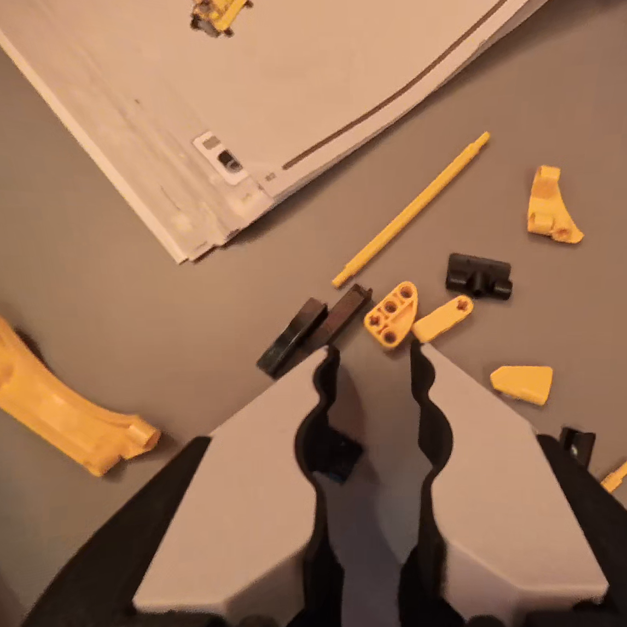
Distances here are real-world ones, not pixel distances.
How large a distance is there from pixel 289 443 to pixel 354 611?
0.09 metres

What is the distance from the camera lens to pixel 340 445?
0.15 m

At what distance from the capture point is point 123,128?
0.19 meters

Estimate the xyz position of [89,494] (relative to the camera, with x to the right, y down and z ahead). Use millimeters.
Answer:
(-75, 63, 155)

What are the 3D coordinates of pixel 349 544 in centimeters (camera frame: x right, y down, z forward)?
(1.3, 8.1, 14.3)

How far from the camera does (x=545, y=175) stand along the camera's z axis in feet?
0.54

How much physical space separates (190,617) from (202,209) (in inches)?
5.76

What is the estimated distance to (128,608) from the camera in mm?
60

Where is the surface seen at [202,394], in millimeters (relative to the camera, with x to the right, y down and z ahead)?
(-38, 30, 163)

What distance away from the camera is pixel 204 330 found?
17.0 centimetres

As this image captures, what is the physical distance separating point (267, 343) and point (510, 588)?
0.404ft

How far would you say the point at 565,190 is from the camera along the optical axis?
17.6cm

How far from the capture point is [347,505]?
146 mm

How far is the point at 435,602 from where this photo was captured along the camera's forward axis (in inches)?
5.18

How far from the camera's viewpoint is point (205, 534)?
71 millimetres
